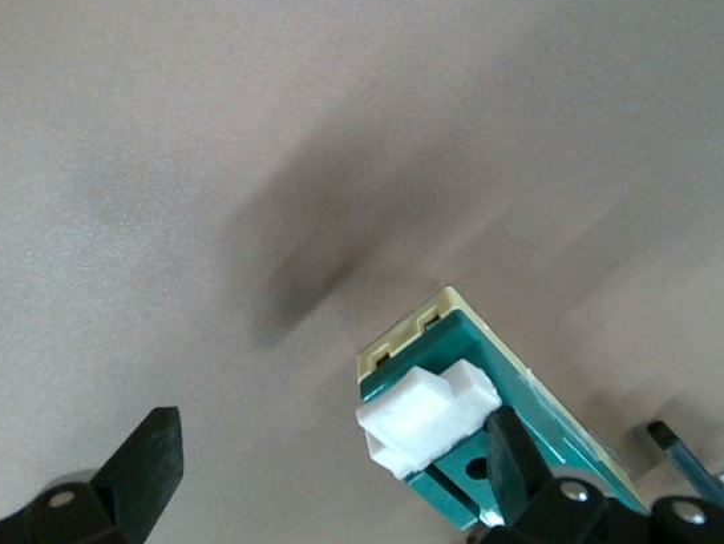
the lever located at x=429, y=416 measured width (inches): 1
